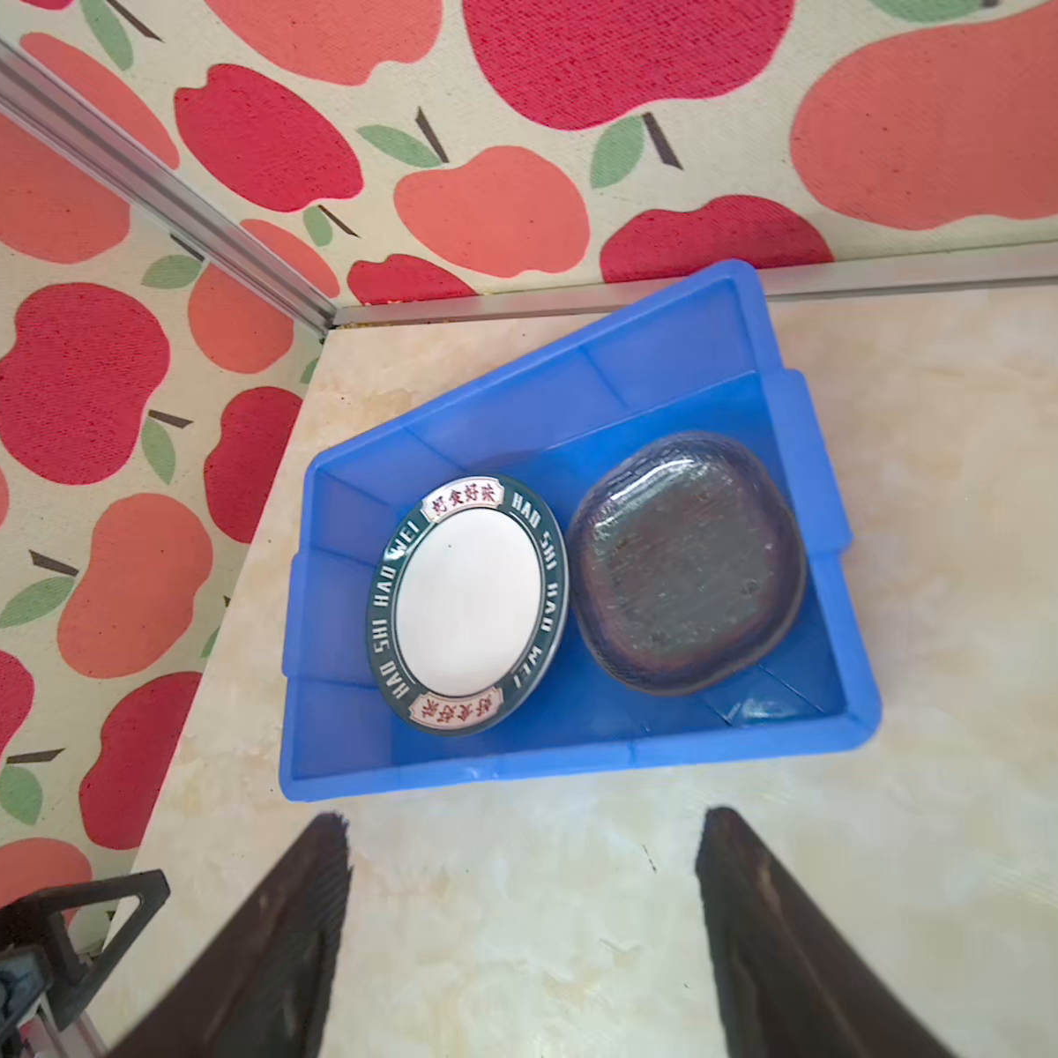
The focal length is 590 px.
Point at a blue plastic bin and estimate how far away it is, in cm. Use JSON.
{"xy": [674, 365], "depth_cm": 39.6}
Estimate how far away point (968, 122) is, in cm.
31.9
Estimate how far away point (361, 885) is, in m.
0.456
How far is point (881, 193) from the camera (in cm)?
37.2
